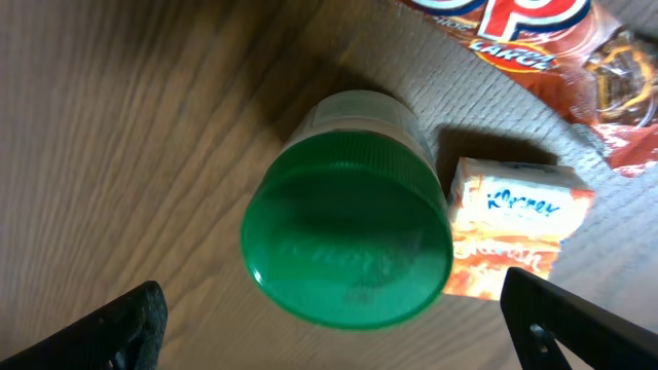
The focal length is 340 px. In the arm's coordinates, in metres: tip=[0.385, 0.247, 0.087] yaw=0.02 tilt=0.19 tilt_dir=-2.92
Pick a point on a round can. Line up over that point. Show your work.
Round can: pixel (345, 241)
Spot straight below the gripper: (332, 277)
Offset right in the image ≈ 0.004 m
Offset up in the image ≈ 0.015 m
Image right, in the arm's axes = (cos(yaw), sin(yaw)) = (cos(0.02), sin(0.02)) = (1.000, 0.020)
Image up, in the arm's axes = (-sin(yaw), cos(yaw)) = (-0.020, 1.000)
Move = offset right * image right + offset up * image up = 0.004 * (1.000, 0.020) + 0.015 * (-0.020, 1.000) = (0.004, 0.015) m
Target = tip + move = (0.385, 0.247) + (0.004, 0.015) = (0.389, 0.262) m
Length of the move = sqrt(0.004^2 + 0.015^2) = 0.016 m
Lined up already (within 0.02 m)? 0.016 < 0.02, so yes
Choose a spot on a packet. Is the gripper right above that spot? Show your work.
Packet: pixel (556, 42)
Spot straight below the gripper: (332, 277)
Offset right in the image ≈ 0.068 m
Offset up in the image ≈ 0.066 m
Image right, in the arm's axes = (cos(yaw), sin(yaw)) = (cos(0.02), sin(0.02)) = (1.000, 0.020)
Image up, in the arm's axes = (-sin(yaw), cos(yaw)) = (-0.020, 1.000)
Move = offset right * image right + offset up * image up = 0.068 * (1.000, 0.020) + 0.066 * (-0.020, 1.000) = (0.067, 0.067) m
Target = tip + move = (0.385, 0.247) + (0.067, 0.067) = (0.452, 0.314) m
Length of the move = sqrt(0.067^2 + 0.067^2) = 0.095 m
Lined up (within 0.02 m)? 0.095 >= 0.02, so no
